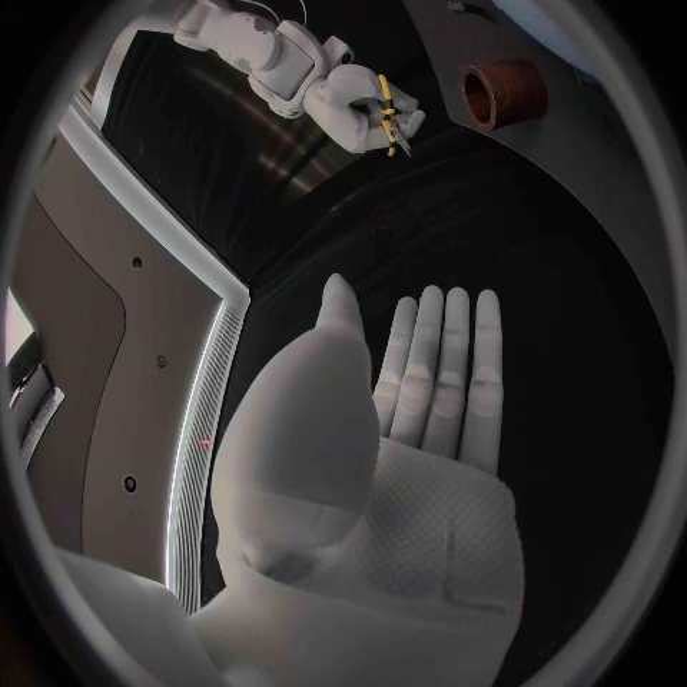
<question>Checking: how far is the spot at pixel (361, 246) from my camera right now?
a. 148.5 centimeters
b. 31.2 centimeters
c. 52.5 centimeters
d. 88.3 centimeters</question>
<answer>d</answer>
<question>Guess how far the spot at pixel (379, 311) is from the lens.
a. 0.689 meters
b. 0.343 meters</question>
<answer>a</answer>
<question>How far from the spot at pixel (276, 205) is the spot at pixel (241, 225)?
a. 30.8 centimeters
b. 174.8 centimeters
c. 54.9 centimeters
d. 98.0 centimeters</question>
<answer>a</answer>
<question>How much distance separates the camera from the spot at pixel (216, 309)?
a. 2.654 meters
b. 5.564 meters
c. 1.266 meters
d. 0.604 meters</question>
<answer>c</answer>
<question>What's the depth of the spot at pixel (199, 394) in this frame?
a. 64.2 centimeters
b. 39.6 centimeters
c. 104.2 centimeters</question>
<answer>c</answer>
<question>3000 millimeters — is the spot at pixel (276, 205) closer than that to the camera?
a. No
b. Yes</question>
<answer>b</answer>
